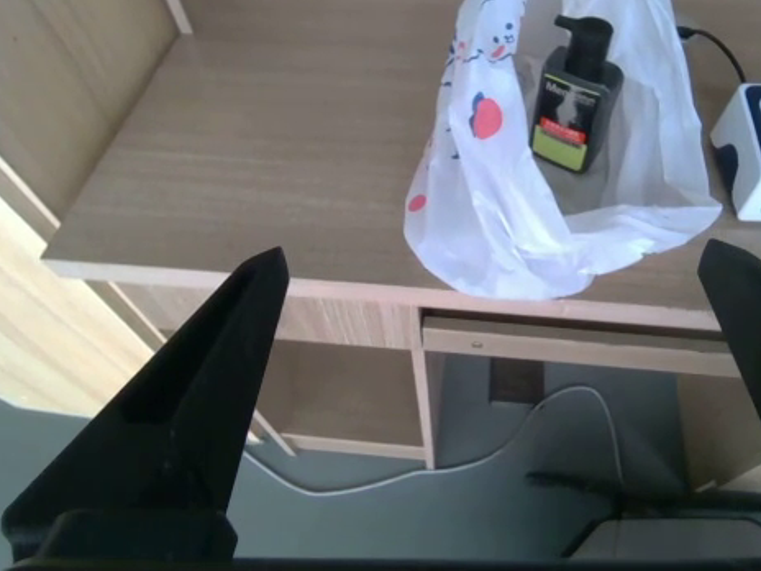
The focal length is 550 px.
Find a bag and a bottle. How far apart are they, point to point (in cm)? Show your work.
Bag: pixel (519, 228), depth ≈ 35.9 cm
Bottle: pixel (581, 81), depth ≈ 43.8 cm
Gap across the image ≈ 14.2 cm
Depth gap = 43.8 - 35.9 = 7.9 cm
Total distance = √(gap across the image² + depth gap²) = √(14.2² + 7.9²) = 16.2 cm
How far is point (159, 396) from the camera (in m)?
0.086
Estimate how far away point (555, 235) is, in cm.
34.4
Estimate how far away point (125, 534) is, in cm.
6.7
